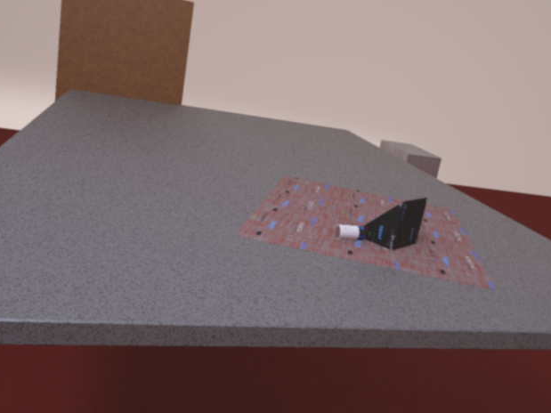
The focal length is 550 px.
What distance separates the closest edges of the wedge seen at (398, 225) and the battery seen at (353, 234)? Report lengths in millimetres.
Around 6 millimeters
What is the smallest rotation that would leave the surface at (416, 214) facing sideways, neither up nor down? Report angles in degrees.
Around 0°
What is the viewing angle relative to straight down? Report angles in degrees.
Around 74°
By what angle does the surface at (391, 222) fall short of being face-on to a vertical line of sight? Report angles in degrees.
Around 90°
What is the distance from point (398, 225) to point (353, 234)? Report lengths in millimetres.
Around 81 millimeters
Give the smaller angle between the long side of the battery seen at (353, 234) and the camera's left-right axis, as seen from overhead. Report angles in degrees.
Around 17°
